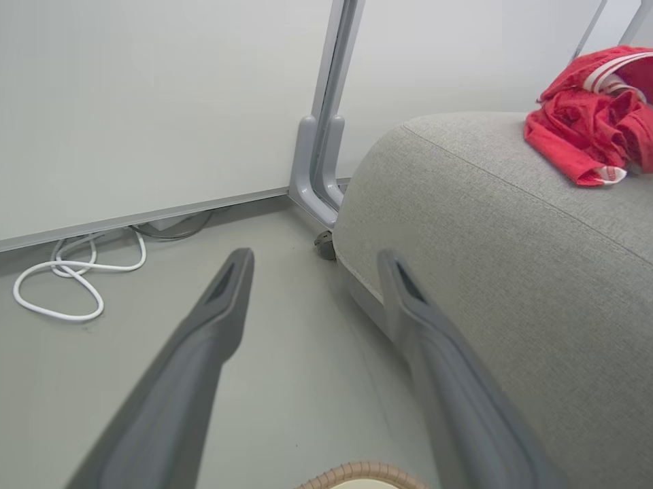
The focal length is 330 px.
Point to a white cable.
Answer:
(69, 278)

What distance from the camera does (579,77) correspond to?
0.331 meters

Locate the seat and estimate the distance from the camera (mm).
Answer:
[573, 305], 277 mm

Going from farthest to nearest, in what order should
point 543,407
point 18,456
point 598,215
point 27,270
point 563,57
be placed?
point 563,57, point 27,270, point 18,456, point 543,407, point 598,215

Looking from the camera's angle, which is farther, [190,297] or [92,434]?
[190,297]

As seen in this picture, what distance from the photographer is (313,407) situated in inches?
17.80

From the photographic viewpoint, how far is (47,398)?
15.37 inches

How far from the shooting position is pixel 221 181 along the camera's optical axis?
625mm

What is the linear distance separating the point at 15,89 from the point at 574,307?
2.062 ft

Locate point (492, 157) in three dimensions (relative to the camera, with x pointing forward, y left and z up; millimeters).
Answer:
(347, -176, 92)

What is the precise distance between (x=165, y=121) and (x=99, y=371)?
0.364 meters

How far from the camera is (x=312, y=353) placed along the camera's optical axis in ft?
1.691

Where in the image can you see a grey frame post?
[317, 164]

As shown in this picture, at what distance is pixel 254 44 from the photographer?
19.91 inches

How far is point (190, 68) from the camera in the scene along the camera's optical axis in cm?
47.2

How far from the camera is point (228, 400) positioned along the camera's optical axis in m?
0.435

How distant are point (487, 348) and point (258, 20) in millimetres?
542

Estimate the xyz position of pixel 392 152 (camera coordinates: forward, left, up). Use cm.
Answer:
(41.8, -8.4, 11.7)

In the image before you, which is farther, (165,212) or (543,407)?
(165,212)

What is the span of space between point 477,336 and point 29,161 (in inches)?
23.32
